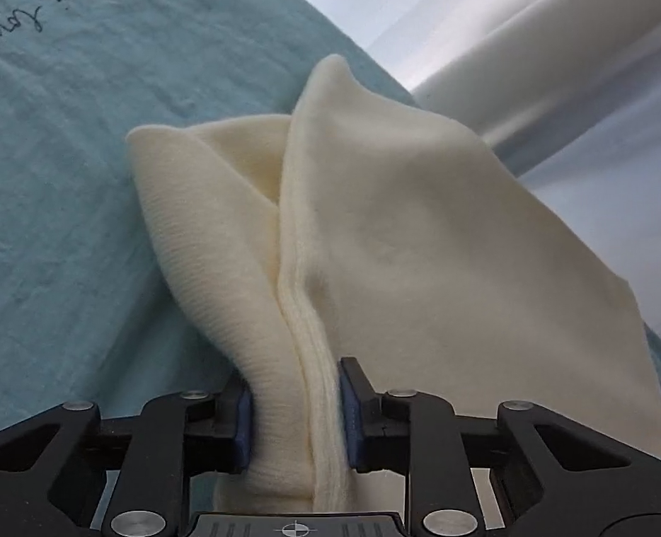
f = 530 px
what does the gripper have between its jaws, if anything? a fold of cream fabric
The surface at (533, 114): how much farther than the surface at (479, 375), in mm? 199mm
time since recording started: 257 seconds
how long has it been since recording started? it's been 257 seconds since recording started.
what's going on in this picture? a black two-jawed gripper is closed around a folded piece of soft cream fabric, with a teal cloth underneath and some pale, sheer-looking material off to the side.
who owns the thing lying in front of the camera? can't tell from the photo
